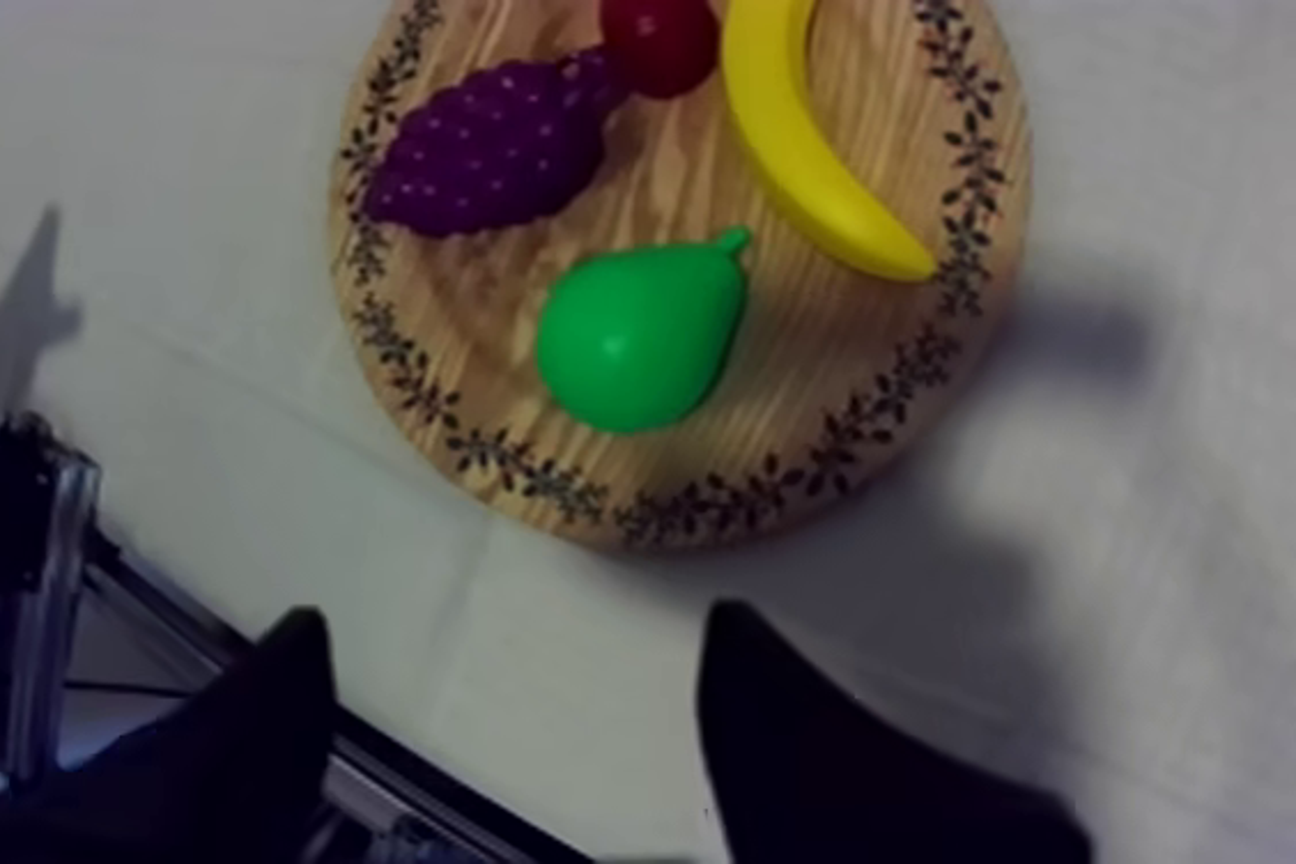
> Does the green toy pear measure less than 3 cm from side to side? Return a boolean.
false
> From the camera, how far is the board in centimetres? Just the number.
30.6
